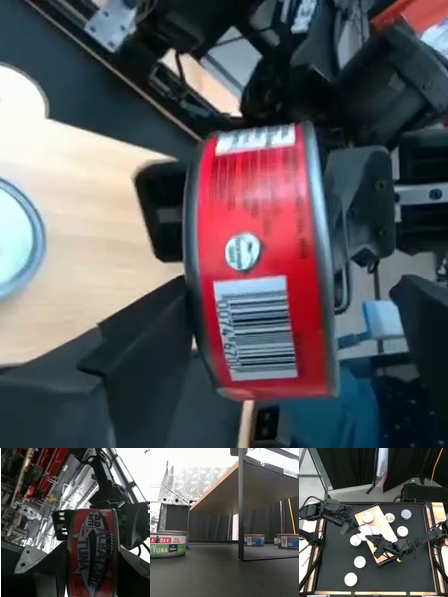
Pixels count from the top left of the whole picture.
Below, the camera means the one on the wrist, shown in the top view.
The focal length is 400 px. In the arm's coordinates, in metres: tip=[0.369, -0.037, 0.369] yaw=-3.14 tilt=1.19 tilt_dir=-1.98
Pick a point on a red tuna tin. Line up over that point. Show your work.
Red tuna tin: pixel (263, 249)
Where the gripper would land: (9, 426)
Error right in the image ≈ -0.023 m (as if seen from straight overhead; perspective puts the point's pixel right of the landing spot)
Error up in the image ≈ -0.001 m
Image right, in the arm's axes = (cos(yaw), sin(yaw)) = (cos(-3.14), sin(-3.14)) = (-1.000, -0.002)
Image up, in the arm's axes = (-sin(yaw), cos(yaw)) = (0.002, -1.000)
Move = error right × image right + error up × image up = -0.023 × (-1.000, -0.002) + (-0.001) × (0.002, -1.000) = (0.023, 0.001) m
Target = tip + move = (0.369, -0.037) + (0.023, 0.001) = (0.392, -0.036) m
Distance to move = √(0.023² + 0.001²) = 0.023 m
Lined up to begin with (within 0.02 m)? 0.023 ≥ 0.02, so no
